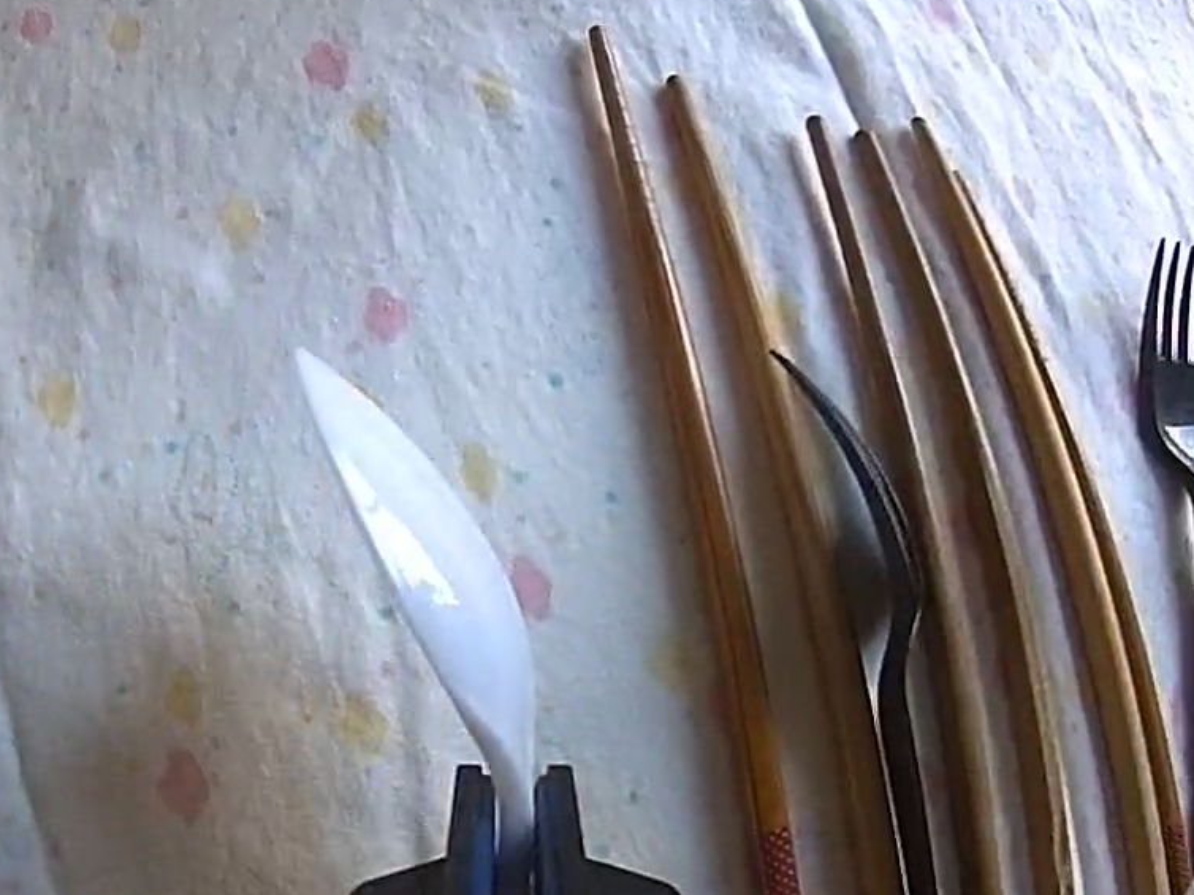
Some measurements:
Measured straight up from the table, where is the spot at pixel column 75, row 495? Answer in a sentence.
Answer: Relative to the table, the height of the spot at pixel column 75, row 495 is 0 millimeters.
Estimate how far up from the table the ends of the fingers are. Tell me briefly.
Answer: The tool tip's height over the table is 17 millimeters.
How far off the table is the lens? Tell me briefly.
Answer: The camera is 148 millimeters above the table.
